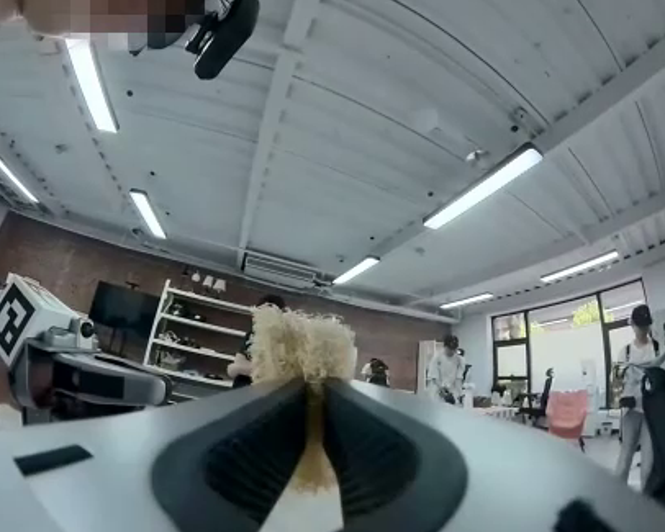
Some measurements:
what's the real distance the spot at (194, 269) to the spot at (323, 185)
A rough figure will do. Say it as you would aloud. three hundred forty centimetres
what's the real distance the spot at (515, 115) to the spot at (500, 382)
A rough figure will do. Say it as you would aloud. five hundred fifty-four centimetres
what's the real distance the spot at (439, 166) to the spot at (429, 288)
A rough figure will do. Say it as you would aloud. three hundred forty-seven centimetres
